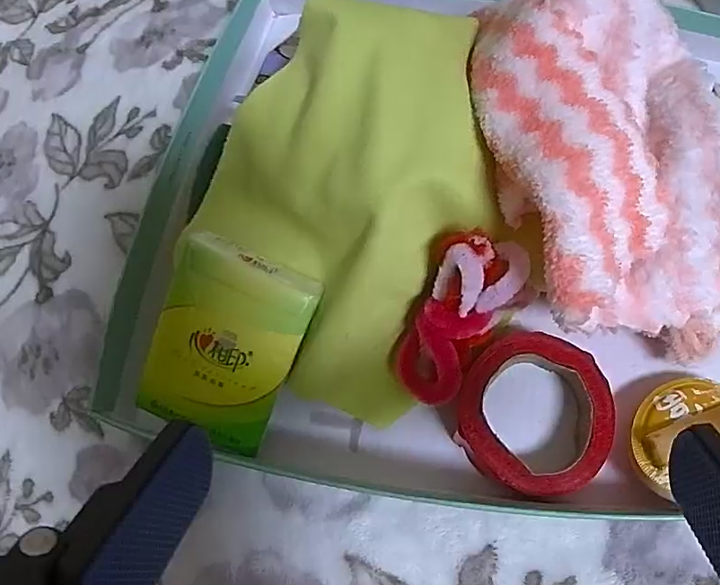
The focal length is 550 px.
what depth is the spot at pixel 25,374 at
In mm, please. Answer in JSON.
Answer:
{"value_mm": 229}
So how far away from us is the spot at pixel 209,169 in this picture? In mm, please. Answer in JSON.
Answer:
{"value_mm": 212}
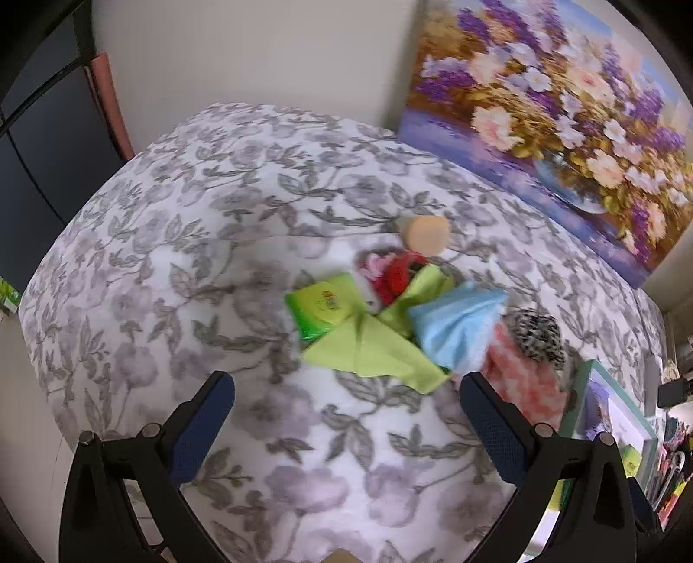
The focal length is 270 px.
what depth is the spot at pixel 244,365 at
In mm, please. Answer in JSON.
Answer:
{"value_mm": 218}
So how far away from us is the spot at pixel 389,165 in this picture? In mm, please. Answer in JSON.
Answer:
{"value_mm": 360}
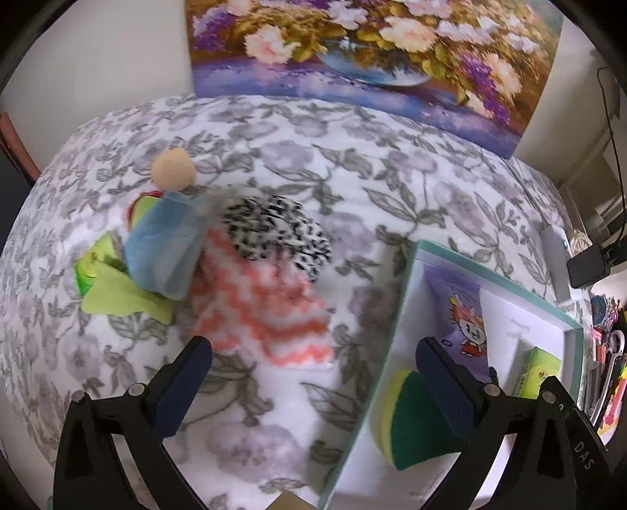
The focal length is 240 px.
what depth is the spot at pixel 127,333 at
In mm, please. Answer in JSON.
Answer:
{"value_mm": 168}
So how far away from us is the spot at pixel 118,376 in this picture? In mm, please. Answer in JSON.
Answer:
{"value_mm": 150}
